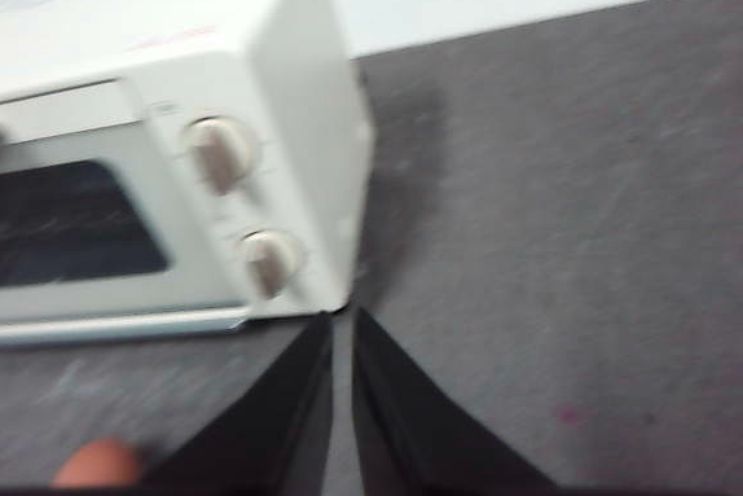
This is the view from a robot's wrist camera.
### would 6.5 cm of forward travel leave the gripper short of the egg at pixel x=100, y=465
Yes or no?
Yes.

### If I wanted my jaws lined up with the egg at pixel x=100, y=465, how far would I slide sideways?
Around 12.4 cm left.

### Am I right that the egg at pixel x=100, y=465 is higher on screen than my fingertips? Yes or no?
No.

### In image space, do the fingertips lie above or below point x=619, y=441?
The fingertips appear above point x=619, y=441 in the picture.

